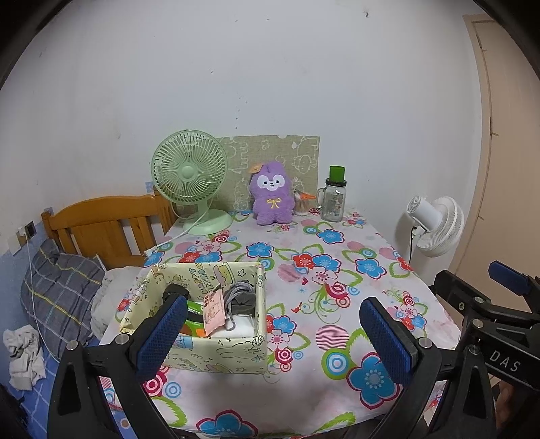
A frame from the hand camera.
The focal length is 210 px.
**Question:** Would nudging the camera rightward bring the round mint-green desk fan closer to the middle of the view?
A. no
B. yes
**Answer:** A

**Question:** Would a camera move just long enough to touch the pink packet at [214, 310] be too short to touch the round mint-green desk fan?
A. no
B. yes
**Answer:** B

